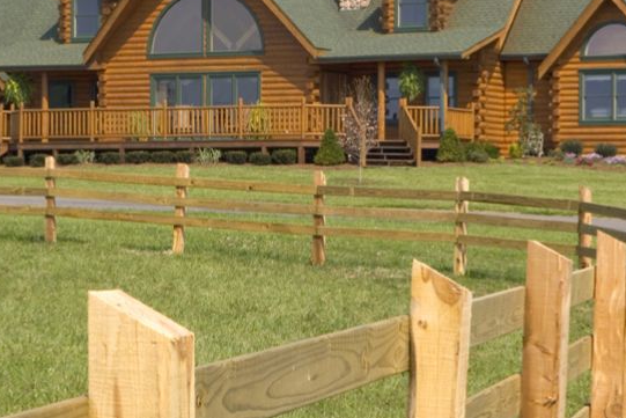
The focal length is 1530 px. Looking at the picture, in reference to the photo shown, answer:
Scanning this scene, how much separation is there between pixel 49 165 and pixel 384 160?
66.7ft

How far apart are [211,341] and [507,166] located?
26.8 m

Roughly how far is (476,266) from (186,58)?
962 inches

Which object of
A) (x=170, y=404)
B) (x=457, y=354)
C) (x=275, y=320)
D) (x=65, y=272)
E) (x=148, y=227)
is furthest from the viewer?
(x=148, y=227)

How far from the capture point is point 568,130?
137 feet

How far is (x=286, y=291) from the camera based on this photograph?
16334 mm

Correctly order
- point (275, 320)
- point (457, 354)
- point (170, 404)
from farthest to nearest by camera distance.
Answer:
point (275, 320), point (457, 354), point (170, 404)

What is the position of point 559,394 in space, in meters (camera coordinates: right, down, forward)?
(0.97, 0.73, 6.07)

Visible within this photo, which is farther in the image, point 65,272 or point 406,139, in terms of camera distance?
point 406,139

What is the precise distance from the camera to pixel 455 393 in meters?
4.74

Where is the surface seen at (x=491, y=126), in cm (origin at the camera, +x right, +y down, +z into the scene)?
(485, -224, 4192)

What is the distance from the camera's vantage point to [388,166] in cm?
3920

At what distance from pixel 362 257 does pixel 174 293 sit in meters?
4.78

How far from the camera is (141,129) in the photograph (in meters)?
41.9

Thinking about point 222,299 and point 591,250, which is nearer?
point 222,299

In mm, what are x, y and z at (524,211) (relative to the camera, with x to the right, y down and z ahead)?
(4197, 44, 30583)

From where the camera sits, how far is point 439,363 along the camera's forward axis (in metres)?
4.66

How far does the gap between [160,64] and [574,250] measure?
24.4 meters

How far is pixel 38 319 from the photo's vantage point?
1386 cm

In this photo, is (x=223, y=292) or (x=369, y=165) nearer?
(x=223, y=292)

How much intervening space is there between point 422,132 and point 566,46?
15.2ft

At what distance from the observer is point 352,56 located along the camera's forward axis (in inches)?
1604

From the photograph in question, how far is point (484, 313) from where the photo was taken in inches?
216
